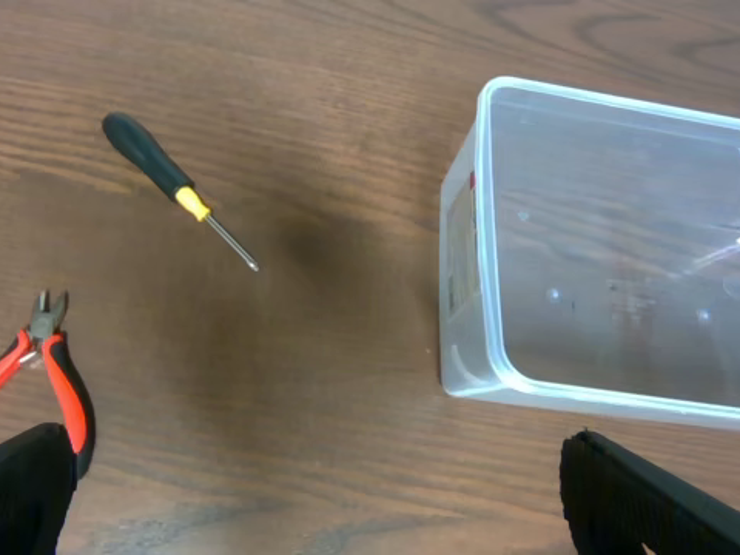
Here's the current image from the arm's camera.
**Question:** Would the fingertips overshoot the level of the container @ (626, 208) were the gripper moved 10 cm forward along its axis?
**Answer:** no

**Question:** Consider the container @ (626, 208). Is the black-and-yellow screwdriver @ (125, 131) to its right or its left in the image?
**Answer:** left

